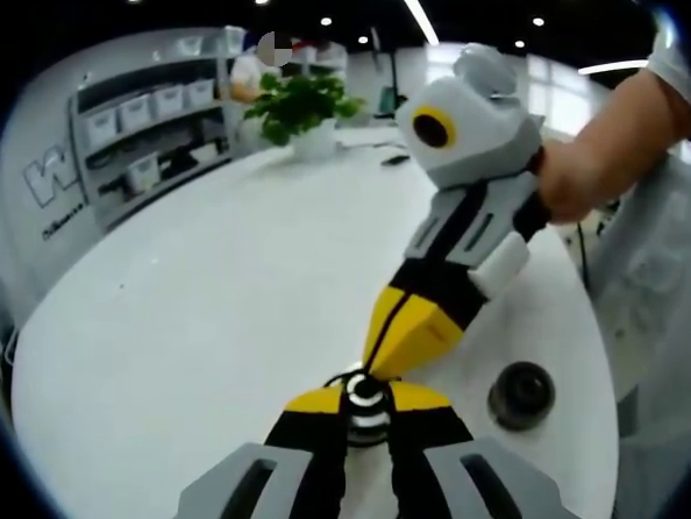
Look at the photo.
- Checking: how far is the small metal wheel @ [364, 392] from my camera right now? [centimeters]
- 11.8 cm
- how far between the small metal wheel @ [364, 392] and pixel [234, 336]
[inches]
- 4.7 in
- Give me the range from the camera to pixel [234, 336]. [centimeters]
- 18.2 cm
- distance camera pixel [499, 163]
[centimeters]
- 10.5 cm
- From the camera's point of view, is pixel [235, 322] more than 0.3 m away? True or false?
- False
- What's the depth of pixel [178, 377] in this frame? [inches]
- 5.8 in
